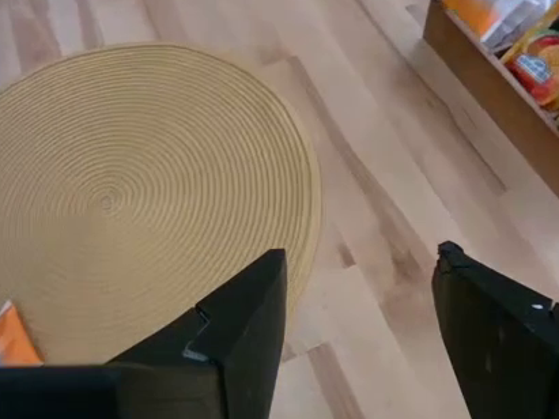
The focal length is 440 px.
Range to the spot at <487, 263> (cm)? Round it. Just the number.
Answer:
33
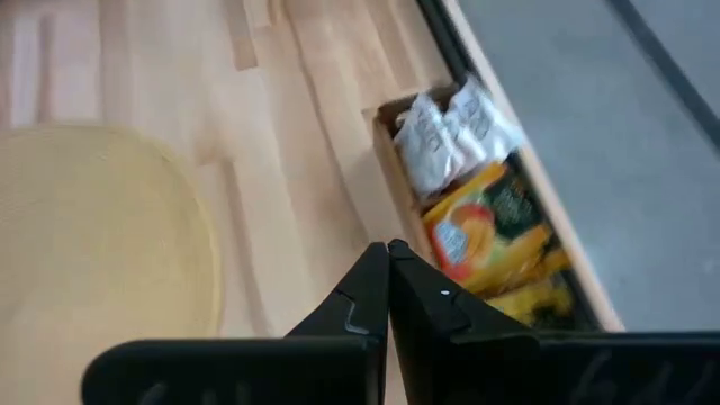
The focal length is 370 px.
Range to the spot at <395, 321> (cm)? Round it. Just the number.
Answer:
9
